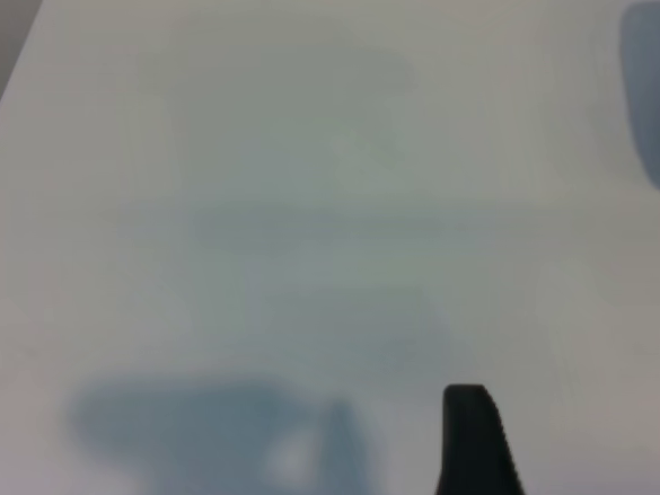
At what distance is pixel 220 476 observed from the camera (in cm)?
24.0

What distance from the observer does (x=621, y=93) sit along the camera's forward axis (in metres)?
0.333

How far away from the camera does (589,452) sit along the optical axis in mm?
245

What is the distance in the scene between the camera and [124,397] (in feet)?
0.826

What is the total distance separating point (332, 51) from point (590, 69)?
0.152 m

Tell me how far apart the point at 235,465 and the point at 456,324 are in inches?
4.45

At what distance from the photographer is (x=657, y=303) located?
10.84 inches

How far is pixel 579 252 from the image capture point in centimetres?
28.6

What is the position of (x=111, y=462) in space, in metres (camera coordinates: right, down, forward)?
(-0.088, 0.087, 0.242)

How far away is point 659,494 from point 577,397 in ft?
0.156

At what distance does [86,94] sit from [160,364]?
0.160m

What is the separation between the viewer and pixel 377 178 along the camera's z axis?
30.2 centimetres

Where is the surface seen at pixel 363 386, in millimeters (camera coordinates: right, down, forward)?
(15, 60, 255)

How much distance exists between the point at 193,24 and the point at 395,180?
6.18 inches

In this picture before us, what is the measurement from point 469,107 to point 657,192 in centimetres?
10.7

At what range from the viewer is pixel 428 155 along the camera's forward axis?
0.309 meters

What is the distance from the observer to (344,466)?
0.799 feet

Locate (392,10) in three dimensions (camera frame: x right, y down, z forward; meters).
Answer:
(0.038, -0.145, 0.354)
